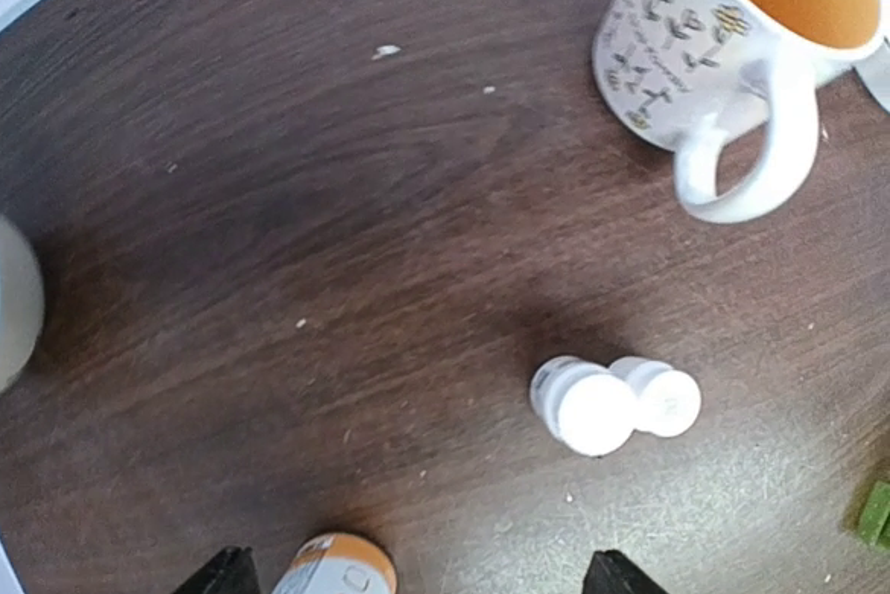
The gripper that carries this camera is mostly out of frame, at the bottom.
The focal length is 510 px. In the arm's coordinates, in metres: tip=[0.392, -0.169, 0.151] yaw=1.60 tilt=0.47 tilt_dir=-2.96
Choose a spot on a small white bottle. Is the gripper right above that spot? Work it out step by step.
Small white bottle: pixel (588, 405)
Going straight down, the gripper lands at: (444, 444)
Error right in the image ≈ 0.052 m
Error up in the image ≈ 0.025 m
Image right, in the arm's axes = (cos(yaw), sin(yaw)) = (cos(1.60), sin(1.60)) = (-0.029, 1.000)
Image up, in the arm's axes = (-sin(yaw), cos(yaw)) = (-1.000, -0.029)
Move = error right × image right + error up × image up = 0.052 × (-0.029, 1.000) + 0.025 × (-1.000, -0.029) = (-0.027, 0.051) m
Goal = tip + move = (0.392, -0.169) + (-0.027, 0.051) = (0.365, -0.118) m
Length of the move = √((-0.027)² + 0.051²) = 0.058 m
Lined up (within 0.02 m)? 0.058 ≥ 0.02, so no
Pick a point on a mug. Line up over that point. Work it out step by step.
Mug: pixel (723, 34)
Going straight down, the gripper lands at: (444, 444)
Error right in the image ≈ 0.091 m
Error up in the image ≈ 0.144 m
Image right, in the arm's axes = (cos(yaw), sin(yaw)) = (cos(1.60), sin(1.60)) = (-0.029, 1.000)
Image up, in the arm's axes = (-sin(yaw), cos(yaw)) = (-1.000, -0.029)
Move = error right × image right + error up × image up = 0.091 × (-0.029, 1.000) + 0.144 × (-1.000, -0.029) = (-0.147, 0.087) m
Goal = tip + move = (0.392, -0.169) + (-0.147, 0.087) = (0.245, -0.082) m
Length of the move = √((-0.147)² + 0.087²) = 0.171 m
Lined up to begin with (within 0.02 m)? 0.171 ≥ 0.02, so no
